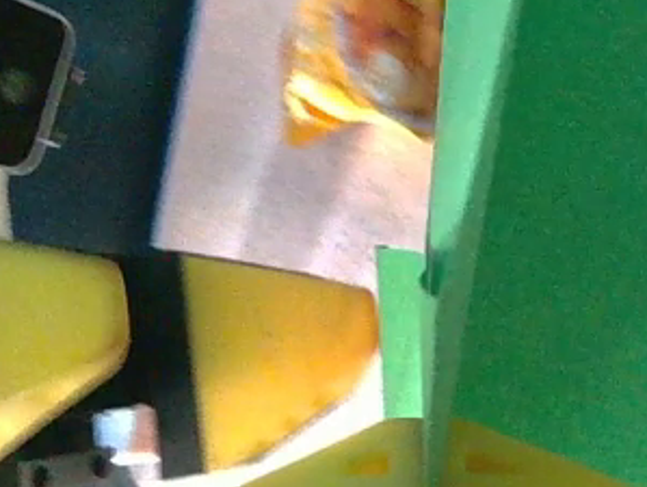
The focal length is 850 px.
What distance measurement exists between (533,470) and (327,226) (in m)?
0.37

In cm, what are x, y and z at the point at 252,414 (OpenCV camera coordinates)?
(-1.7, 4.3, 22.4)

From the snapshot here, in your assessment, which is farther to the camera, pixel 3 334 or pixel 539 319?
pixel 539 319

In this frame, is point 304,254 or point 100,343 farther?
point 304,254

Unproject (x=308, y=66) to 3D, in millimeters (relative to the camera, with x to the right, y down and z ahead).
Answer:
(-6, -78, 370)

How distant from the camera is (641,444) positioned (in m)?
0.15

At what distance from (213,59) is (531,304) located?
1.682 feet

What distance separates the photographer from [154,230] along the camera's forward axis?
712mm

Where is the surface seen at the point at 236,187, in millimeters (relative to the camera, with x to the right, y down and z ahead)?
(-55, -37, 560)

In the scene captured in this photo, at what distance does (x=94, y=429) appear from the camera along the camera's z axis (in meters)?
0.23

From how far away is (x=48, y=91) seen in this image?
221 mm

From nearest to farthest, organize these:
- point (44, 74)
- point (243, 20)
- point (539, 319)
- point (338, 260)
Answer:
point (539, 319), point (44, 74), point (338, 260), point (243, 20)

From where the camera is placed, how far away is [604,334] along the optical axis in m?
0.15

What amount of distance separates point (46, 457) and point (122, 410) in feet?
0.07

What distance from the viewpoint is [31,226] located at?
69.1 centimetres

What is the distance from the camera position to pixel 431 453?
0.08 metres

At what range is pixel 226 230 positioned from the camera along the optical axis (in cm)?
56.7

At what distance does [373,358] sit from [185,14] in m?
0.54

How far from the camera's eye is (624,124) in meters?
0.15

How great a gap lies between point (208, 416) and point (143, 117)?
1.690ft

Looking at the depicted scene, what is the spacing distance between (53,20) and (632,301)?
0.524 feet

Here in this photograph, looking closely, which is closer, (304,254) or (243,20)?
(304,254)

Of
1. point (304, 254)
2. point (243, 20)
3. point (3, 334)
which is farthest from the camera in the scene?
point (243, 20)
